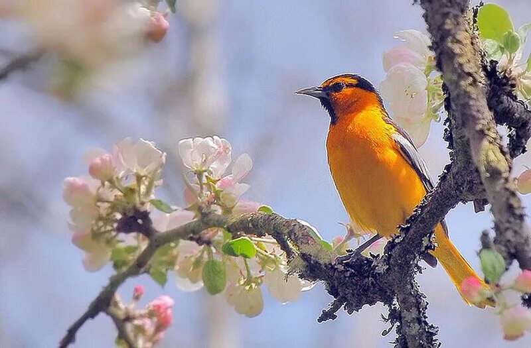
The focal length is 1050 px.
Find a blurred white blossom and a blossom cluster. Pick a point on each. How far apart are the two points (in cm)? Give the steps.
Blurred white blossom: at (411, 84), depth ≈ 62.3 cm
Blossom cluster: at (141, 215), depth ≈ 67.3 cm
Difference in the image plane ≈ 18.5 cm
Depth difference = 67.3 - 62.3 = 5.0 cm
Straight-line distance = sqrt(difference in the image plane^2 + depth difference^2) = sqrt(18.5^2 + 5.0^2) = 19.2 cm
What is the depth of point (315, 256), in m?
0.606
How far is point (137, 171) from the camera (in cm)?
67.3
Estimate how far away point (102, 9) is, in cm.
49.2
